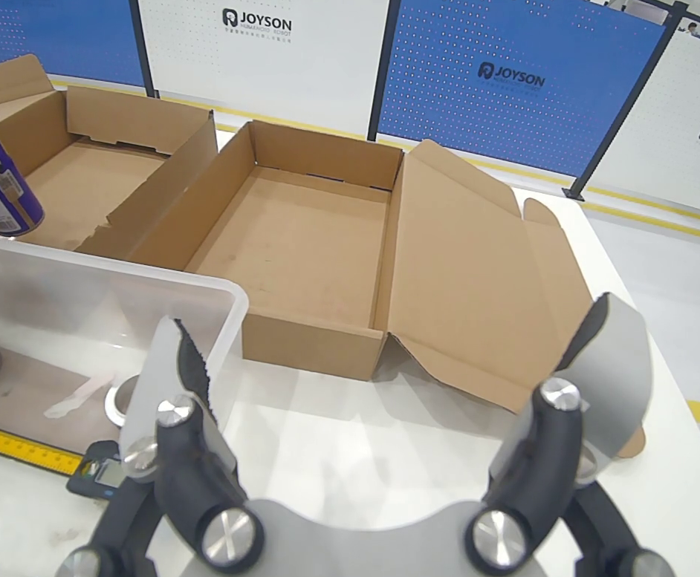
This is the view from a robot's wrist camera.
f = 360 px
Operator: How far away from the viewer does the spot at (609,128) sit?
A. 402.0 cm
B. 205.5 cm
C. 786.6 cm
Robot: B
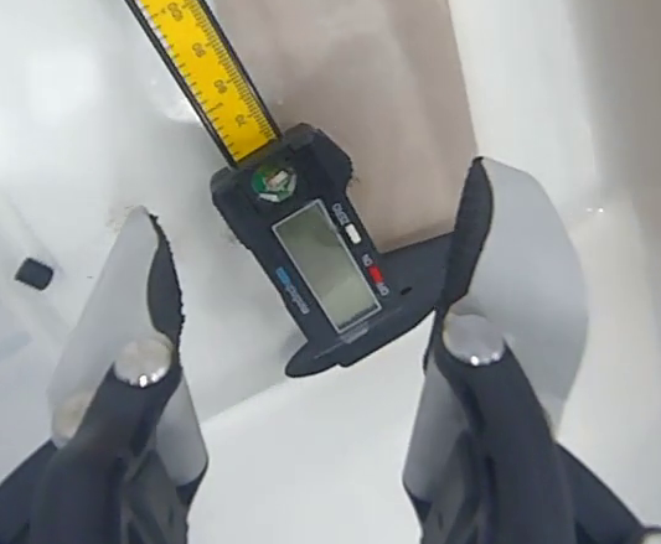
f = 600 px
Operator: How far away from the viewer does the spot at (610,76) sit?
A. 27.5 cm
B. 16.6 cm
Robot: B
